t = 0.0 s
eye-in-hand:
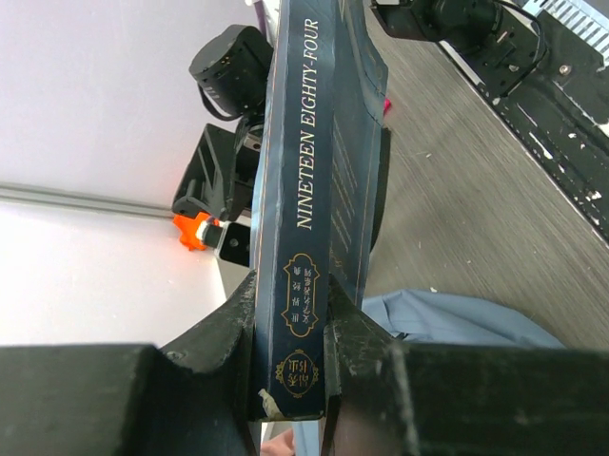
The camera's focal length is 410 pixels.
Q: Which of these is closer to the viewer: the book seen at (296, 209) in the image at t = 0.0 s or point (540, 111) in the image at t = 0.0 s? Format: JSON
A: {"value": "book seen at (296, 209) in the image at t = 0.0 s"}
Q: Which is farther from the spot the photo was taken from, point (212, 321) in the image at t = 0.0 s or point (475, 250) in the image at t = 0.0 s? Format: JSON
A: {"value": "point (475, 250) in the image at t = 0.0 s"}
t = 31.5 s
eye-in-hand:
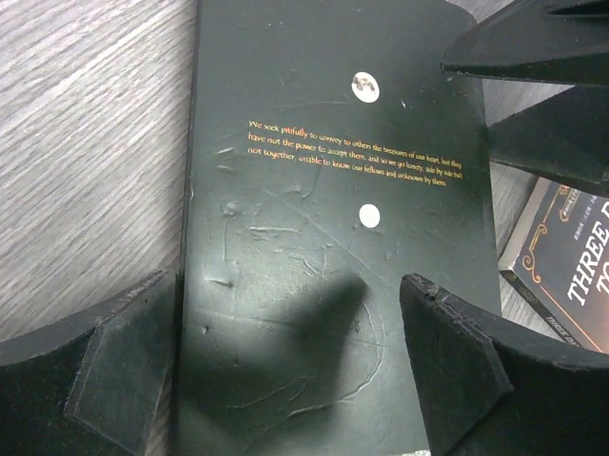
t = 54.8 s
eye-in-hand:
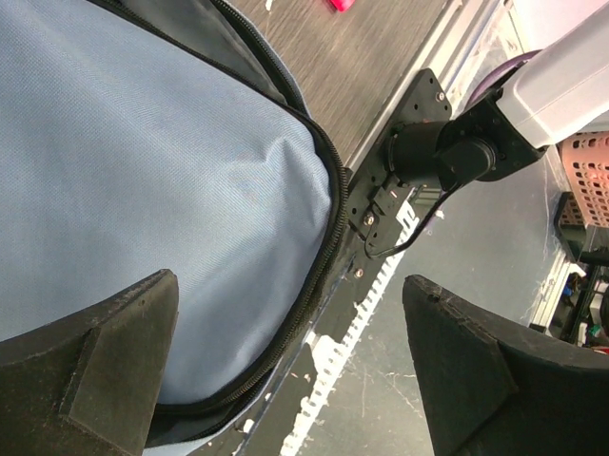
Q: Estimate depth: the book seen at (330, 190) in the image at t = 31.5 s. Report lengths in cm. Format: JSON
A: {"value_cm": 16.5}
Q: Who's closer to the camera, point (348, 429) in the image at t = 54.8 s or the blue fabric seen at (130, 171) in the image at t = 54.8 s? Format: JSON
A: {"value": "blue fabric seen at (130, 171) in the image at t = 54.8 s"}
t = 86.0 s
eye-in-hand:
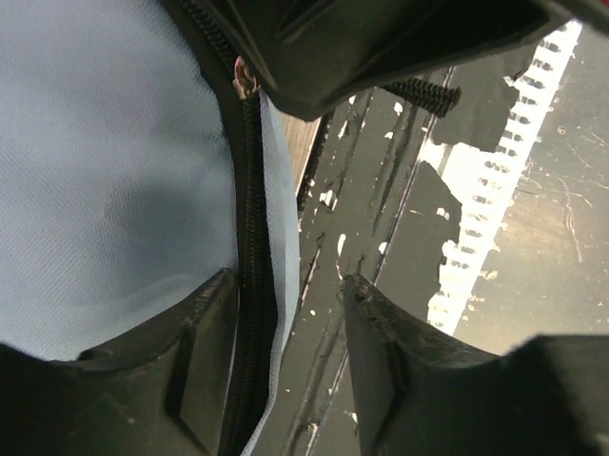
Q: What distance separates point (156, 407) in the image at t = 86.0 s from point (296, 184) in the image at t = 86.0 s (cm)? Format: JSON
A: {"value_cm": 19.1}
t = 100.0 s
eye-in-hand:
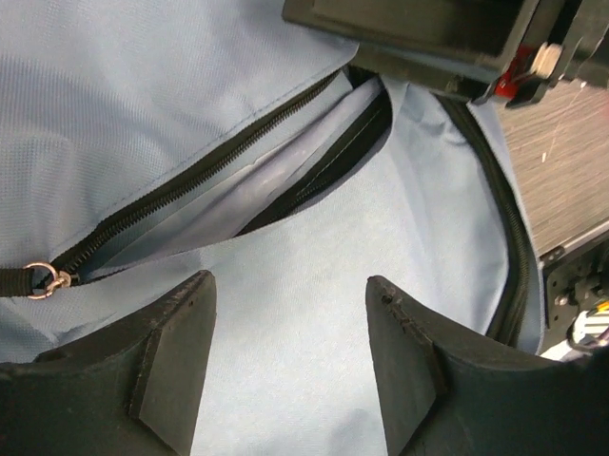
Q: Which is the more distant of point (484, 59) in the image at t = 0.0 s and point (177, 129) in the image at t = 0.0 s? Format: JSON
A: {"value": "point (177, 129) in the image at t = 0.0 s"}
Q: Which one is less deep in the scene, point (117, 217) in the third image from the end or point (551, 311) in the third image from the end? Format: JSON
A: {"value": "point (117, 217) in the third image from the end"}
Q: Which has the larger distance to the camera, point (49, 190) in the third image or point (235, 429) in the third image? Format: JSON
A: {"value": "point (235, 429) in the third image"}
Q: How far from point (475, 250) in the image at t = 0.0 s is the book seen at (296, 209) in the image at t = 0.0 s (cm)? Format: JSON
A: {"value_cm": 45.8}
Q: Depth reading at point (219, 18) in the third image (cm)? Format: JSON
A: {"value_cm": 23.2}
